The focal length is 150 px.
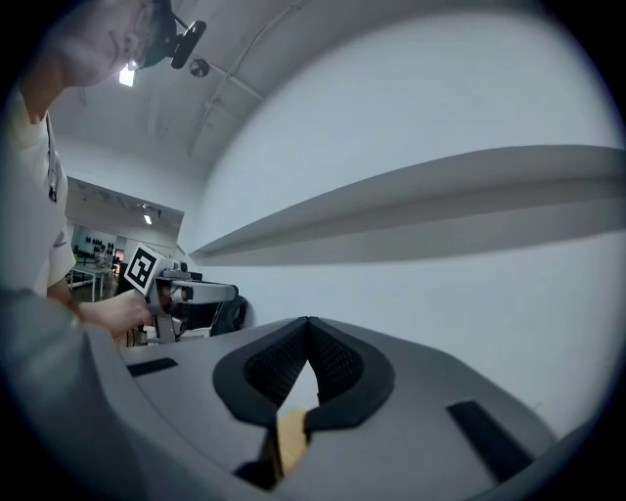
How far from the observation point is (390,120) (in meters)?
0.265

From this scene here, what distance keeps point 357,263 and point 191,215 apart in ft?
9.526

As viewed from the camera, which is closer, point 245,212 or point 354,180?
point 354,180

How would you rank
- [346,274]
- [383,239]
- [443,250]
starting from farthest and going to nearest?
[346,274]
[383,239]
[443,250]

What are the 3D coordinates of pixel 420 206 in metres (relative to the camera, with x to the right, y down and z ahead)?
(0.295, -0.112, 0.349)

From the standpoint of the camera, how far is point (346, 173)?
0.317m

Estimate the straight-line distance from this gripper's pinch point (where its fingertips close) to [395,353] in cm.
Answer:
6.8

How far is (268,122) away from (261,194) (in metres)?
0.661

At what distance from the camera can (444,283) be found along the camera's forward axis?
0.931 ft

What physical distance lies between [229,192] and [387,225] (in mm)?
998

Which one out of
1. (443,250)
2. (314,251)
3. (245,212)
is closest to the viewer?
(443,250)

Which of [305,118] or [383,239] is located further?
[305,118]

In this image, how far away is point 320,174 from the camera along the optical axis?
1.217ft

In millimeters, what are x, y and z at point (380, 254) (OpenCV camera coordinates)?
(192, 21, 403)

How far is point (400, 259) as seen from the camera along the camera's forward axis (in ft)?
1.195

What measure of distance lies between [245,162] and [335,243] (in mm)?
828

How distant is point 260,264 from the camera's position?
0.778 metres

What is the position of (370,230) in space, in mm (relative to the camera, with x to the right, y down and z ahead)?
(174, -53, 434)

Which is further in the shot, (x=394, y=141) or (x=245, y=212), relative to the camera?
(x=245, y=212)

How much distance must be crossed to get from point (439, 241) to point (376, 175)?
23.5cm

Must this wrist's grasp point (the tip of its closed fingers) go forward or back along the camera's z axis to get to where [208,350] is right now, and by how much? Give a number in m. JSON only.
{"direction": "back", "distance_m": 0.051}

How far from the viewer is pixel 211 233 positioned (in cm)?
102.8

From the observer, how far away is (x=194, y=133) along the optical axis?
5.392 ft

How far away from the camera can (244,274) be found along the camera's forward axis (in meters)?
0.884

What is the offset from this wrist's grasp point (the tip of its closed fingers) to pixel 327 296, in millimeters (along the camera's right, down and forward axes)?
(54, 111, 380)

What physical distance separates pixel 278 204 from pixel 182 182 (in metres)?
2.921

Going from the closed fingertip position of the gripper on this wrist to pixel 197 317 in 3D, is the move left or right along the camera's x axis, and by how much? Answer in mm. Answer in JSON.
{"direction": "left", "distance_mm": 210}
